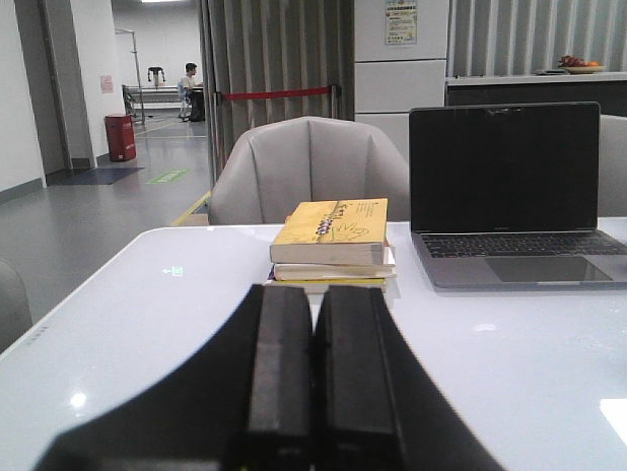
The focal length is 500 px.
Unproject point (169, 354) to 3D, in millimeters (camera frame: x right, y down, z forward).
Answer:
(-147, 121, 519)

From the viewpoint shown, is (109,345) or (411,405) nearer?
(411,405)

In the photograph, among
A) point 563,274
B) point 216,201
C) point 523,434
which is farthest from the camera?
point 216,201

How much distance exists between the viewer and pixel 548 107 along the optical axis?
0.790 metres

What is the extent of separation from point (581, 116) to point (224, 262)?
0.609 metres

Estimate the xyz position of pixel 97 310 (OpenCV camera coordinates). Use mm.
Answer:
(-265, 91, 622)

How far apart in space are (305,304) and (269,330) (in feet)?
0.050

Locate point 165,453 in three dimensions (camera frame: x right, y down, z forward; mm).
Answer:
(-19, 27, 65)

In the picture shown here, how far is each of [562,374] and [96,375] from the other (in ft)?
1.429

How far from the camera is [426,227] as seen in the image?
0.825m

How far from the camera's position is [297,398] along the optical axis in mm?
80

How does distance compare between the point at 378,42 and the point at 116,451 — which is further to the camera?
the point at 378,42

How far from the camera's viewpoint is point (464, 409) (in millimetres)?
422

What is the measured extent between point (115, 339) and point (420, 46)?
307.4 cm

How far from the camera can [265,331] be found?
0.323 ft

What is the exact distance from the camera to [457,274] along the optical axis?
0.658 meters

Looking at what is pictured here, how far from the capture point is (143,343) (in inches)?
21.37

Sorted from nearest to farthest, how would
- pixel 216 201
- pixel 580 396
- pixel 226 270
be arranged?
pixel 580 396 < pixel 226 270 < pixel 216 201

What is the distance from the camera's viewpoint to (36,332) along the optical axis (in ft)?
1.880

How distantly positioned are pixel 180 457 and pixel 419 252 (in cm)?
70.2

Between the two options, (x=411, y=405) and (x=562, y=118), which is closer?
(x=411, y=405)

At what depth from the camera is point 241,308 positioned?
0.351 feet

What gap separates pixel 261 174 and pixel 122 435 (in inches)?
44.08
